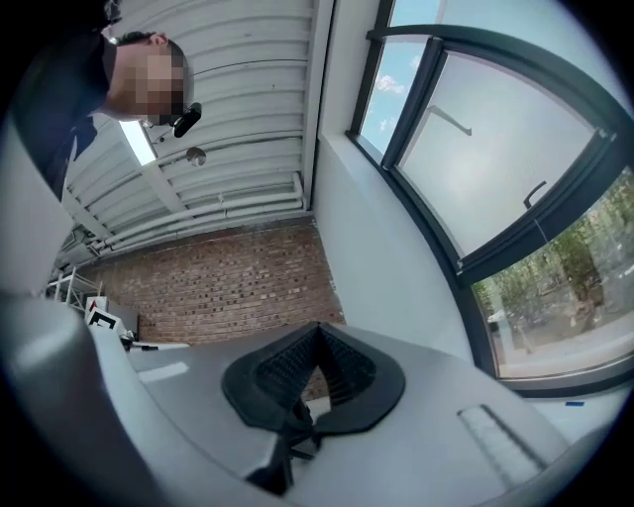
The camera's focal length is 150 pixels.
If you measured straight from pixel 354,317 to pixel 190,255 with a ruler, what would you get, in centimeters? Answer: 209
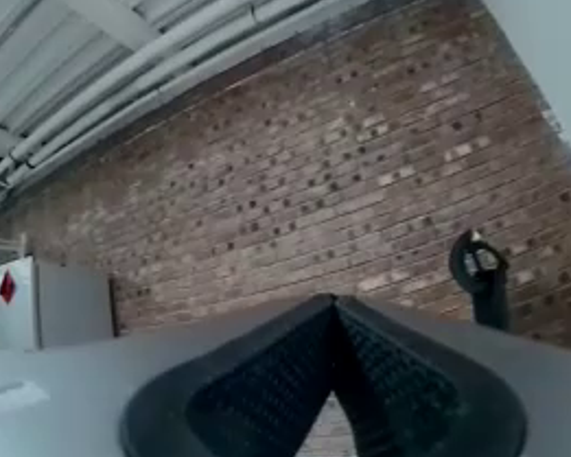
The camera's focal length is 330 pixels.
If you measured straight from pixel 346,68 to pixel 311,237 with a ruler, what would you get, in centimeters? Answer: 87
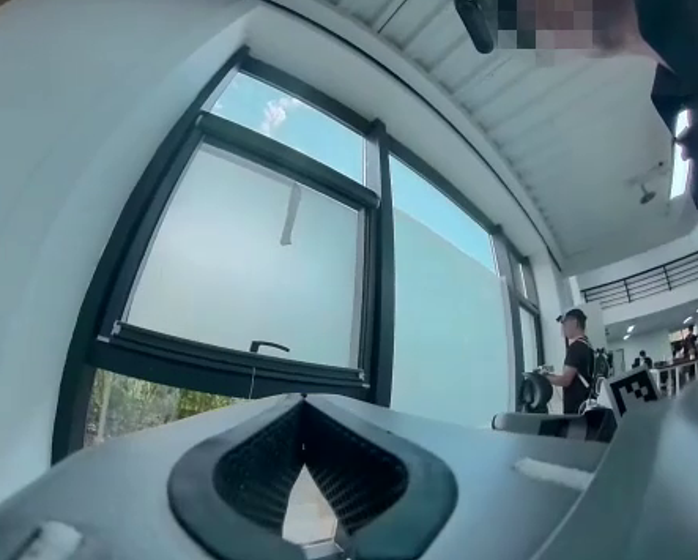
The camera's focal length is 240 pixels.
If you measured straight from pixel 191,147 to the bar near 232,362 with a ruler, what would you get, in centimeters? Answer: 70
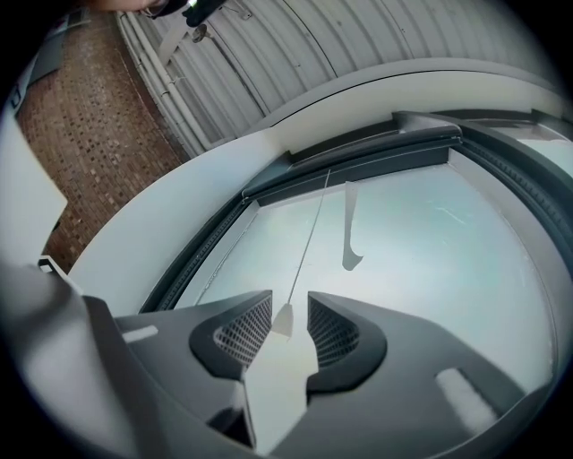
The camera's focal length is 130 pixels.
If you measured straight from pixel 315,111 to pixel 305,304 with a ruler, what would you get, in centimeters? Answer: 115
